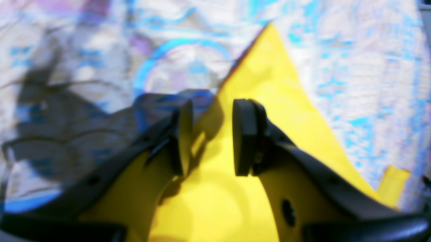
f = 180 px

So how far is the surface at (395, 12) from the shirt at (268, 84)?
About 0.272 m
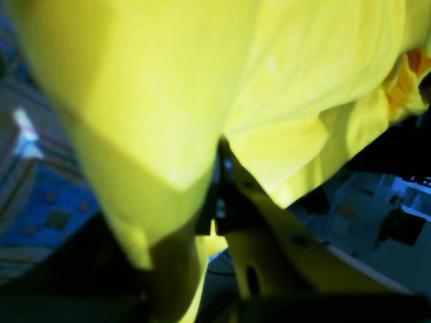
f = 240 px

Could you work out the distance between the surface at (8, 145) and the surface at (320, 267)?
About 0.092 m
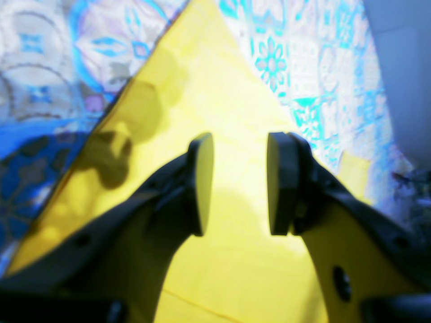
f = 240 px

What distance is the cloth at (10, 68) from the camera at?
About 0.150 m
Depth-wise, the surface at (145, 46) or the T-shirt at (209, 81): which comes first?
The surface at (145, 46)
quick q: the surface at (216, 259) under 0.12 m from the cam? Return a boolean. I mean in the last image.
False
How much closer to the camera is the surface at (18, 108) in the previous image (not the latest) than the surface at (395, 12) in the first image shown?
0.199 m
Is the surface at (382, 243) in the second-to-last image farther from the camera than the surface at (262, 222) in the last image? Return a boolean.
True
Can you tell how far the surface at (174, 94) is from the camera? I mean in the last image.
About 0.216 m
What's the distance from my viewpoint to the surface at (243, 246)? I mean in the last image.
About 0.280 m
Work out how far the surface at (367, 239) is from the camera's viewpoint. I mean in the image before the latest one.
About 2.159 m
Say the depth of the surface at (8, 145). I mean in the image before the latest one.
About 0.069 m
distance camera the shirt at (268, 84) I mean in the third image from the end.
About 0.167 m
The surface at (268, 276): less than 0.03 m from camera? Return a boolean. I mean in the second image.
False
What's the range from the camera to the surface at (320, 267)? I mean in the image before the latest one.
About 0.057 m
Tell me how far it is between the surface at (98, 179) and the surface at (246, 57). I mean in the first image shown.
About 0.128 m
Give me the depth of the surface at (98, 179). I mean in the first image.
About 0.062 m
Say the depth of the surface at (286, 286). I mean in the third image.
About 0.347 m
